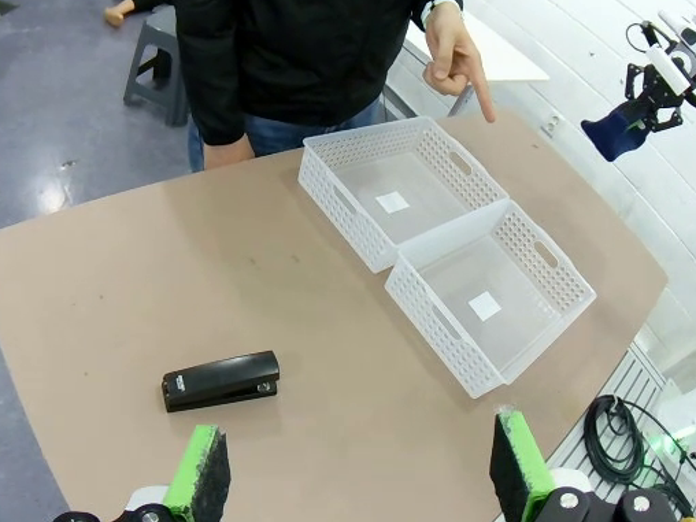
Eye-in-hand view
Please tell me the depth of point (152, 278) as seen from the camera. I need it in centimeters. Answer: Roughly 54.2 centimeters
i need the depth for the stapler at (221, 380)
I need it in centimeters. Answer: Roughly 45.7 centimeters
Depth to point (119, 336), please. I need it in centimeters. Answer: Roughly 48.4 centimeters
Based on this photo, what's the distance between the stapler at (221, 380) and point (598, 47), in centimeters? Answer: Roughly 192.1 centimeters
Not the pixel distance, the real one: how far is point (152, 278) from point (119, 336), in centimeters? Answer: Roughly 8.5 centimeters
